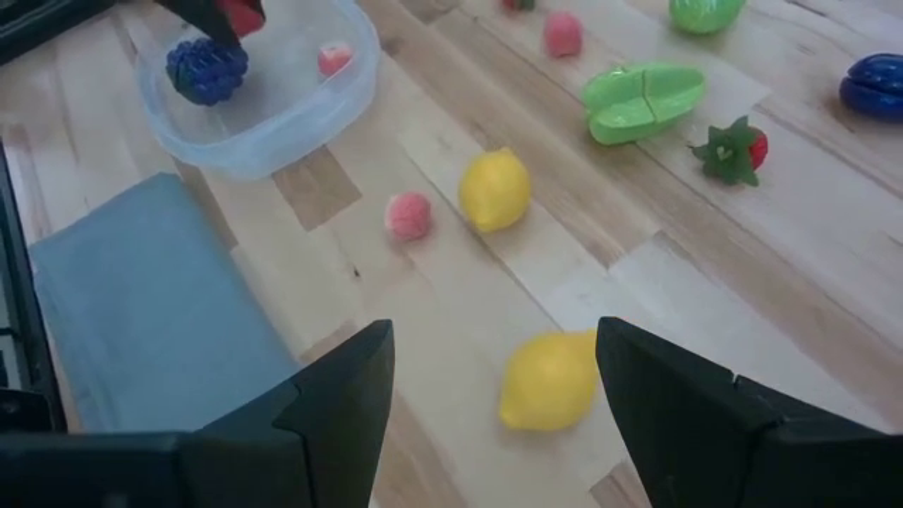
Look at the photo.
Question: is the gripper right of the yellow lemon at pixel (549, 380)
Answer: no

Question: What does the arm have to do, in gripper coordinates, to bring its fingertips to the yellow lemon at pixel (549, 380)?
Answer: Shift 34 mm right, 73 mm down and 83 mm forward.

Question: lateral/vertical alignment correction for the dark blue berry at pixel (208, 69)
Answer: Slide 199 mm left and 67 mm up.

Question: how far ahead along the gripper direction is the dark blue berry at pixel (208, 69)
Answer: Still 281 mm.

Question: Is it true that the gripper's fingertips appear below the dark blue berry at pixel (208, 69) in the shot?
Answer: Yes.

